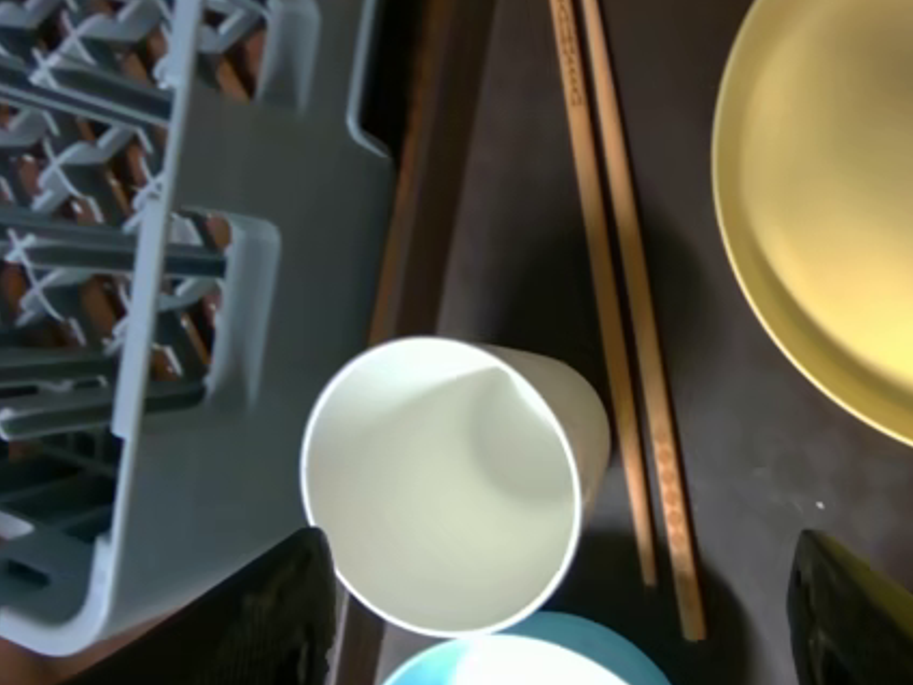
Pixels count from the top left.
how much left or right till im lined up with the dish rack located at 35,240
Left 6.0 in
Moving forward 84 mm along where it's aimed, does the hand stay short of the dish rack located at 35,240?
Yes
